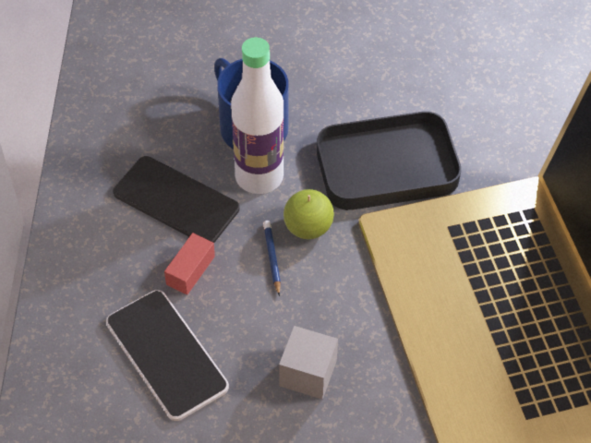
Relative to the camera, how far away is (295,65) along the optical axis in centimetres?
166.8

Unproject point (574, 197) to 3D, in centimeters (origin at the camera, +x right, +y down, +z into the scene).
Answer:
(32.7, -2.9, 146.9)

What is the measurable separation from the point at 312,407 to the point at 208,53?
1.772ft

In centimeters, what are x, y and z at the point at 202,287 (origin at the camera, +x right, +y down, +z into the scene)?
(-10.9, 7.7, 146.9)

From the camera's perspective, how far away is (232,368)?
1.409 metres

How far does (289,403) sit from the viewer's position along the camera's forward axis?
1.384 meters

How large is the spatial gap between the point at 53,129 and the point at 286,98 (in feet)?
1.009

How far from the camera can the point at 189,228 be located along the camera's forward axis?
4.944 ft

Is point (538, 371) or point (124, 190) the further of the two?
point (124, 190)

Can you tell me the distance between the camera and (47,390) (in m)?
1.391

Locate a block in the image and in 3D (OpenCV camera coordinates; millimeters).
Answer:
(189, 264), at (-122, 50, 1452)

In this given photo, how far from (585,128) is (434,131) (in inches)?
9.14

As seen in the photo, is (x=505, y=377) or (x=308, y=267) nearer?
(x=505, y=377)

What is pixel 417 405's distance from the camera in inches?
54.49

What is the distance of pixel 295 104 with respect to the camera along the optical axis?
5.345ft

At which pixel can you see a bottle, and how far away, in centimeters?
[258,123], 143.4 centimeters

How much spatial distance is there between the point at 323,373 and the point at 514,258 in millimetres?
289

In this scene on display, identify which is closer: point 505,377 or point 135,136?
point 505,377

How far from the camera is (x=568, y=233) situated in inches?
58.83
